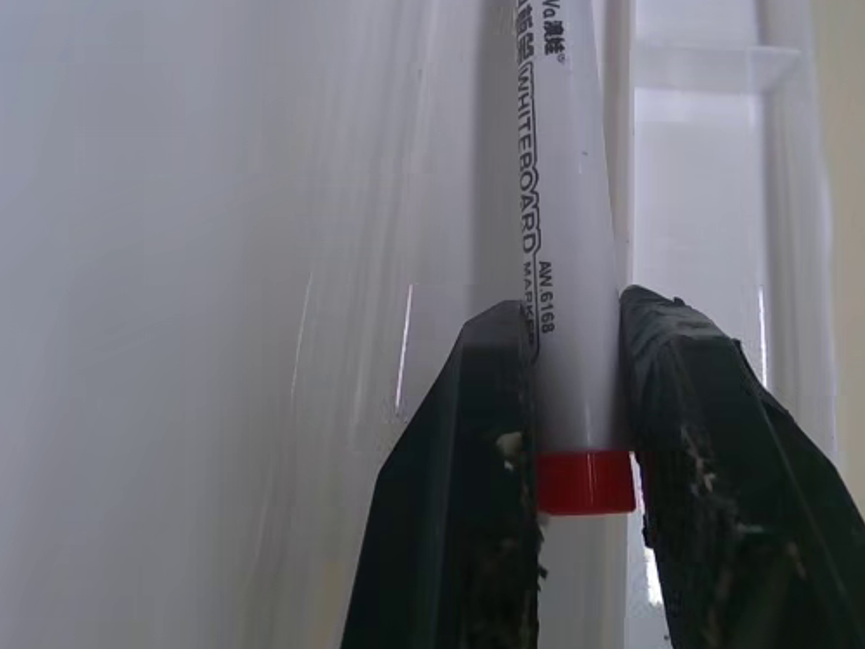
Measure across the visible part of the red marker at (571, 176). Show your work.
Real size ~ 1.3 cm
Edges: (521, 180), (606, 174)
Size in pixels = sqrt((606 - 521)**2 + (180 - 174)**2) = 85 px
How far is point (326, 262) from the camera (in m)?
0.146
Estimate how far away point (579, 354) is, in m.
0.091
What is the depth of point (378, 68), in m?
0.159
